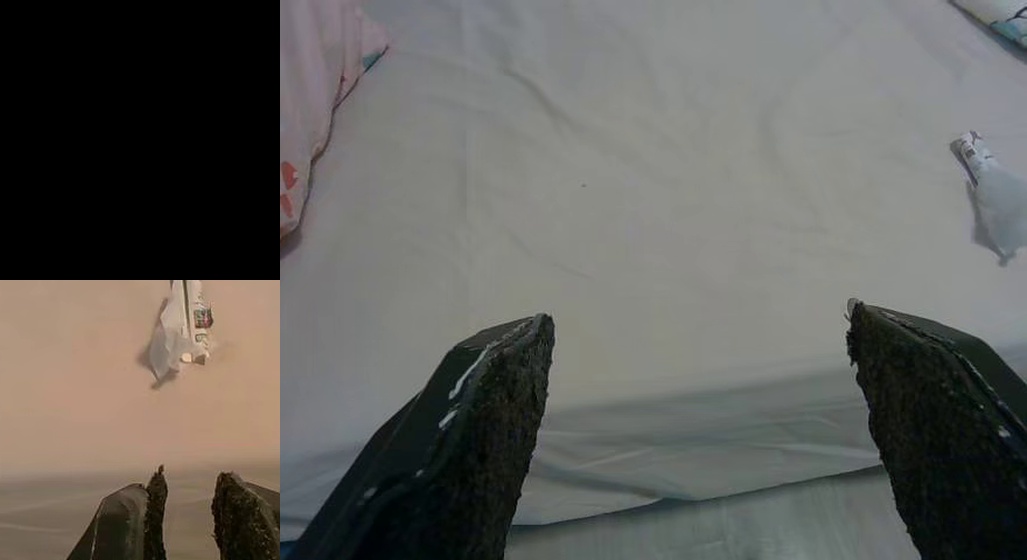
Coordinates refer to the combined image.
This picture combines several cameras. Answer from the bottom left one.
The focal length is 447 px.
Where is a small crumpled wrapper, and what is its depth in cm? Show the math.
Location: (179, 311)
Edge pixels: (161, 310), (213, 322)
Size in the image = sqrt((213 - 161)^2 + (322 - 310)^2) = 53 px
True size ≈ 5.0 cm
Depth = focal length * true size / size in the image = 447 * 5.0 / 53 = 42.2 cm
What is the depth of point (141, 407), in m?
0.387
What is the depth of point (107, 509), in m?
0.082
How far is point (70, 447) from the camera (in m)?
0.366
